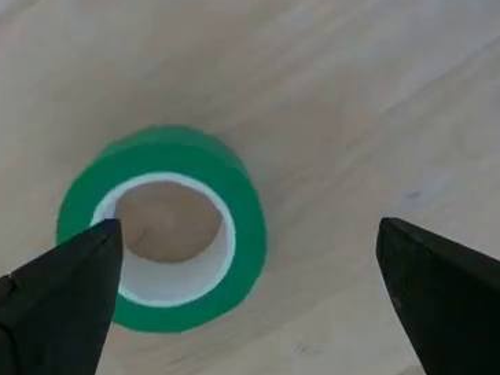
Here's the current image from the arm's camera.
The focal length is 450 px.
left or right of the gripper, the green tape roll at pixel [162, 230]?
Left for the green tape roll at pixel [162, 230].
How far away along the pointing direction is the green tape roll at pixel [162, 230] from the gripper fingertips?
1.7 inches or so.
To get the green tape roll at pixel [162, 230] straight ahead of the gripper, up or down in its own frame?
Shift down.
